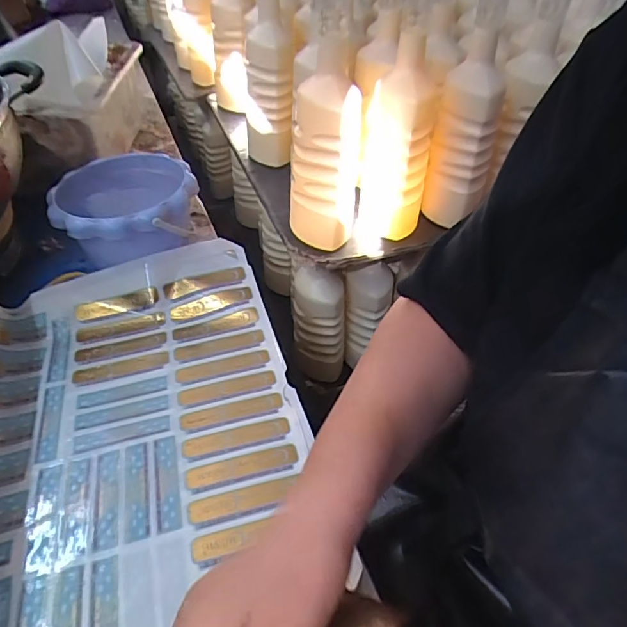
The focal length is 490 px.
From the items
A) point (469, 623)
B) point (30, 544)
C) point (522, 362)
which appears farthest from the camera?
point (30, 544)

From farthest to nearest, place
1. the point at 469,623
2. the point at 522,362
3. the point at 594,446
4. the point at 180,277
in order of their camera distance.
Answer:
the point at 180,277 > the point at 469,623 > the point at 522,362 > the point at 594,446

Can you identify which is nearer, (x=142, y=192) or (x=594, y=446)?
(x=594, y=446)

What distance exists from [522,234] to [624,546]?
156 mm

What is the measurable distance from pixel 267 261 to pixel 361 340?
281 millimetres

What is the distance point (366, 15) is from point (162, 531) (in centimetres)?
81.7

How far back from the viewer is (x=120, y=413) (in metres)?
0.457

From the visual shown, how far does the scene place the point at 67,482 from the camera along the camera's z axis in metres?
0.405

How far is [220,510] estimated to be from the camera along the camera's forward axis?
384mm

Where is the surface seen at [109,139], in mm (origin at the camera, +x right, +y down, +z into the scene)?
(-301, -257, 722)

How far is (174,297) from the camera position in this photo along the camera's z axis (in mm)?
549

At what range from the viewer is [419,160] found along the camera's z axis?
0.554m

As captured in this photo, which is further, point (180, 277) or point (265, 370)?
point (180, 277)

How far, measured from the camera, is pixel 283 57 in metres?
0.673

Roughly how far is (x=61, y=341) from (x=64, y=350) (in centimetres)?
1.3

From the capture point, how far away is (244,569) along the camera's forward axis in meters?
0.234

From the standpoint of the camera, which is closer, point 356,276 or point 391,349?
point 391,349

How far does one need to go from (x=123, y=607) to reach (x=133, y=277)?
321mm

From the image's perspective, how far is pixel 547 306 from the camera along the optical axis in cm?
25.4

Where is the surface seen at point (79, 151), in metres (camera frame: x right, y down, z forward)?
(-0.325, -0.225, 0.679)

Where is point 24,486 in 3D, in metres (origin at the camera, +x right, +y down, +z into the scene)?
(-0.238, 0.143, 0.404)

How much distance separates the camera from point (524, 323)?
0.270 meters

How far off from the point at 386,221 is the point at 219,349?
248 millimetres
